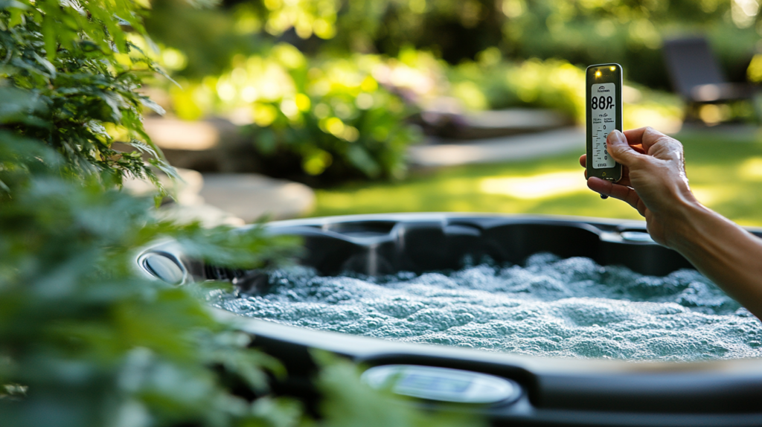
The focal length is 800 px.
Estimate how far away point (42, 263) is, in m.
0.712
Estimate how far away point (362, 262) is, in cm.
116.9
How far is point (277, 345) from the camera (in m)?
0.833
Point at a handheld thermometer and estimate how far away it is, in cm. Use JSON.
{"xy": [603, 119], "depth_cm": 98.3}
